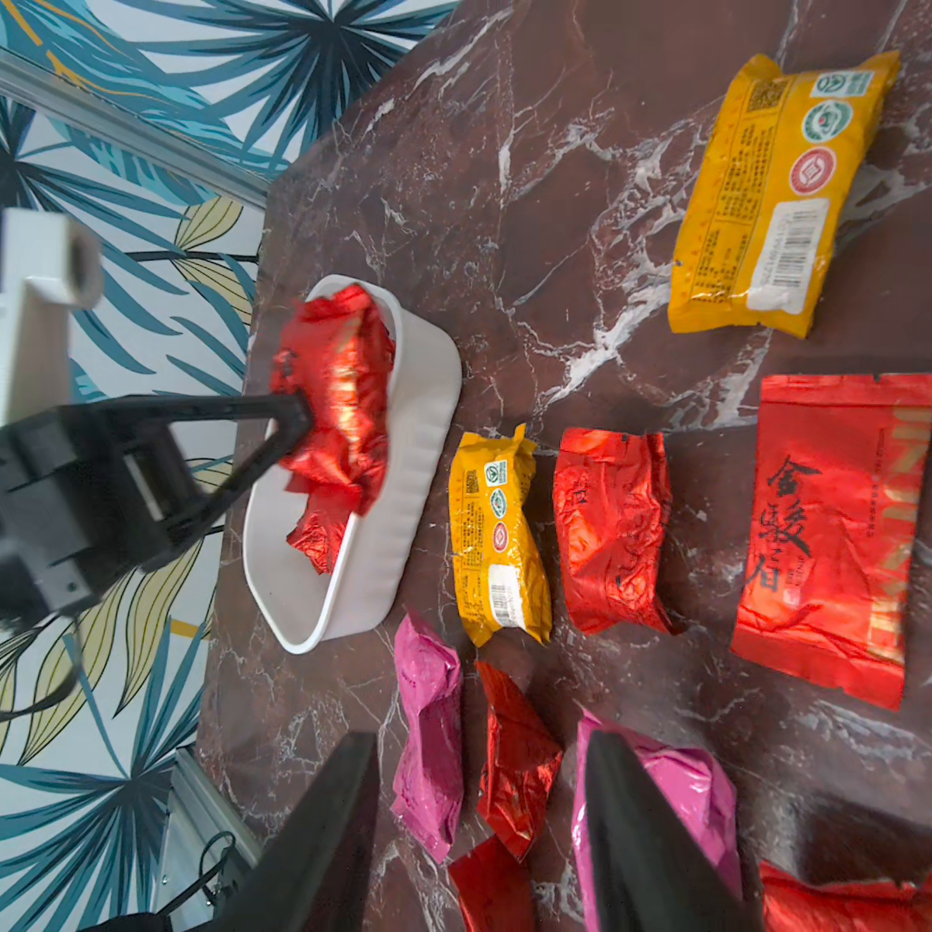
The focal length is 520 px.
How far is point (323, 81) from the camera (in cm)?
56.6
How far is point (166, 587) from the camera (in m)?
0.695
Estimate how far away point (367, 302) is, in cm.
23.2
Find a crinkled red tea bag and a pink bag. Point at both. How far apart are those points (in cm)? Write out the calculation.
Crinkled red tea bag: at (523, 755), depth ≈ 25.1 cm
Pink bag: at (430, 768), depth ≈ 29.3 cm
Offset in the image plane ≈ 5.7 cm
Depth offset = 29.3 - 25.1 = 4.2 cm
Distance = √(offset in the image plane² + depth offset²) = √(5.7² + 4.2²) = 7.1 cm
